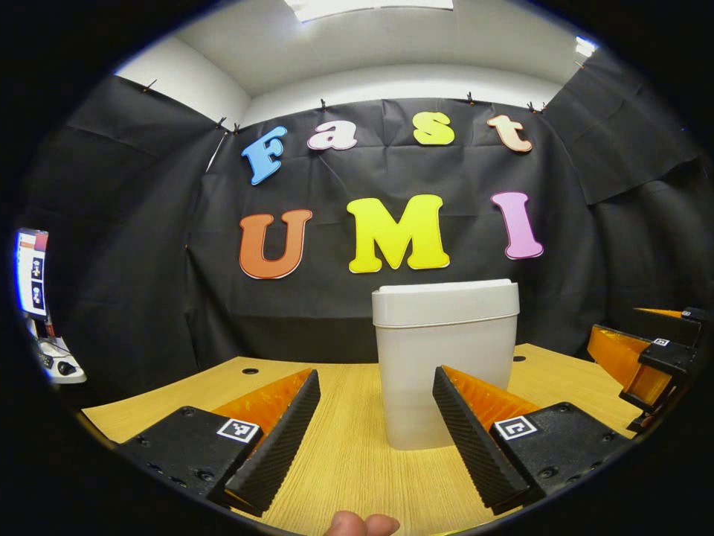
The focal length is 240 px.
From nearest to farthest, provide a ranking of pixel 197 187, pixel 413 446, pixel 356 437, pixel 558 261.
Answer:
pixel 413 446, pixel 356 437, pixel 558 261, pixel 197 187

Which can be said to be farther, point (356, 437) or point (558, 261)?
point (558, 261)

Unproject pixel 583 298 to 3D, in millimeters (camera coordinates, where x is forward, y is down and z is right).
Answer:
(550, 120, 796)

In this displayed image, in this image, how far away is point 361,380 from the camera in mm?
556

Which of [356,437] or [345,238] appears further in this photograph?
[345,238]

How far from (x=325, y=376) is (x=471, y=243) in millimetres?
646

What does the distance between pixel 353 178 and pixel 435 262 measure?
455 mm

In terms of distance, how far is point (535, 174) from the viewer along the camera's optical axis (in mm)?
671

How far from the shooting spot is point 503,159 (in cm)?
72.0

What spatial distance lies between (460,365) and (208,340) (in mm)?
901

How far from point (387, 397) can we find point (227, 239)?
2.743ft

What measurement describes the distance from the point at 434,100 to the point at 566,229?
35.30 inches

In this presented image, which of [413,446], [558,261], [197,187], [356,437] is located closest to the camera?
[413,446]

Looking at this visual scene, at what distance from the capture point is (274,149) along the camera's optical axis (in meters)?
0.885

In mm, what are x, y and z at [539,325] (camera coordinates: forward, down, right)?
(639, 234, 642)

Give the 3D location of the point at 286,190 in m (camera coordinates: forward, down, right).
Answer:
(0.851, -0.339, -0.277)

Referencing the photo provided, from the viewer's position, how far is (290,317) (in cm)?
75.2

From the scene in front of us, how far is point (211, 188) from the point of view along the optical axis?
84.4 cm

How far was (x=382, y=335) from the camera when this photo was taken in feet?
0.837

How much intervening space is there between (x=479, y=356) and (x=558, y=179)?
0.951m

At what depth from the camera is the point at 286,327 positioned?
74.7 centimetres

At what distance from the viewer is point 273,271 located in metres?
0.796
